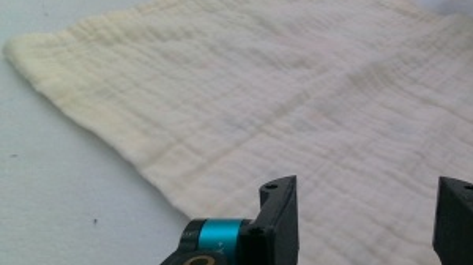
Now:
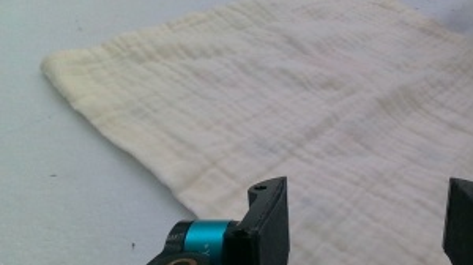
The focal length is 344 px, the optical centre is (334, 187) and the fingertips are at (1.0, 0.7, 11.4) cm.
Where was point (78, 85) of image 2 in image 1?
[42, 67]
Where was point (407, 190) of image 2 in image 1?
[377, 162]
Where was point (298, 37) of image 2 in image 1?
[271, 18]
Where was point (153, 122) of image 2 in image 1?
[119, 102]
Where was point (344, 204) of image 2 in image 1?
[312, 176]
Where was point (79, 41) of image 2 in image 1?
[45, 26]
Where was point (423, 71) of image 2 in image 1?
[397, 49]
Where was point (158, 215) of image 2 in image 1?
[121, 191]
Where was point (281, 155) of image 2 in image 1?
[249, 131]
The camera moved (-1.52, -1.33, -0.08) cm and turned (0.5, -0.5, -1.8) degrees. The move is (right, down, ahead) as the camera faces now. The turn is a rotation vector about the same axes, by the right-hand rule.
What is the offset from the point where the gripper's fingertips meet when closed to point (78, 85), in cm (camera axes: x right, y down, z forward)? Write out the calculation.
In image 1: (42, 67)
Lens distortion: small
Corrected for the turn = (42, 67) rotated by (-0.5, 0.5, 1.8) degrees = (52, 62)
Parallax in x = 52 − 78 = -26 px
Pixels from centre = 52 − 334 = -282 px
Depth = (focal length × move right − pixels from centre × move ahead) / parallax = (344 × (-1.52) − (-282) × (-0.08)) / (-26) = (-522.88 − 22.56) / (-26) = -545.44 / (-26) = 21.0 cm
Right of the camera ≈ -15.8 cm
Down from the camera ≈ -6.3 cm
Offset = (right, down, depth) − fingertips = (-15.8, -6.3, 21.0) − (1.0, 0.7, 11.4) = (-16.8, -7.0, 9.6) cm
If I closed now, would that point be between the fingertips? no
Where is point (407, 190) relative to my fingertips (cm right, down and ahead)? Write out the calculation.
In image 1: (377, 162)
Lens distortion: small
Corrected for the turn = (377, 162) rotated by (-0.5, 0.5, 1.8) degrees = (381, 166)
Parallax in x = 381 − 407 = -26 px
Pixels from centre = 381 − 334 = 47 px
Depth = (focal length × move right − pixels from centre × move ahead) / parallax = (344 × (-1.52) − 47 × (-0.08)) / (-26) = (-522.88 − (-3.76)) / (-26) = -519.12 / (-26) = 20.0 cm
Right of the camera = (x − centre x) × depth / focal length = (407 − 334) × 20.0 / 344 = 4.2 cm
Down from the camera = (y − centre y) × depth / focal length = (190 − 187) × 20.0 / 344 = 0.2 cm
Offset = (right, down, depth) − fingertips = (4.2, 0.2, 20.0) − (1.0, 0.7, 11.4) = (3.2, -0.5, 8.6) cm
If I closed now, would that point be between the fingertips? no
